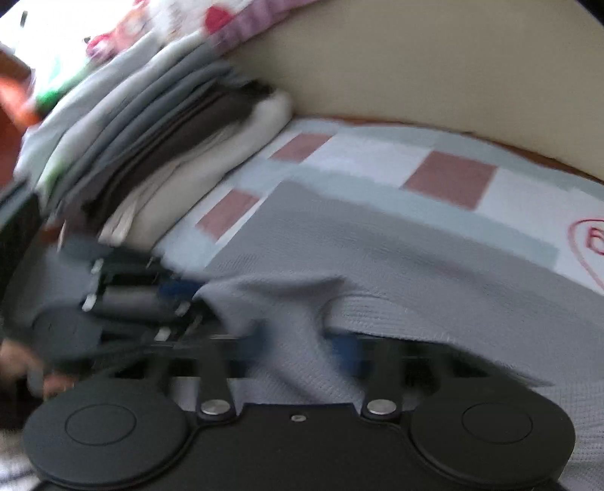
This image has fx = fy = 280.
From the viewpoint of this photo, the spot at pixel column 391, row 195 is 9 in away.
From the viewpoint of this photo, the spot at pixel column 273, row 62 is 14 in away.
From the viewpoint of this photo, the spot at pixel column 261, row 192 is 13 in away.
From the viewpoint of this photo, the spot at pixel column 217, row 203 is 14 in away.
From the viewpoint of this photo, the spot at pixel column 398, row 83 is 10 in away.
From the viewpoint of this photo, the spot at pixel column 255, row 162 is 15 in away.
